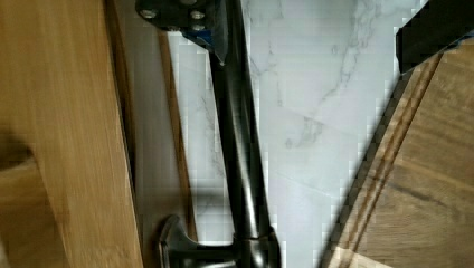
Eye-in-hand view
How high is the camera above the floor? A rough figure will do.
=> 10 inches.
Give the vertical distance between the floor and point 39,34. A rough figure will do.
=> 5 inches.
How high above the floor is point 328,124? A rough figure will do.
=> 0 inches.
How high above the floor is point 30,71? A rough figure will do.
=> 5 inches.
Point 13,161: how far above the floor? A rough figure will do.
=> 5 inches.
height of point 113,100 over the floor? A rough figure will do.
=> 5 inches.
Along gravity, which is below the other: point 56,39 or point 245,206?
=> Point 245,206.
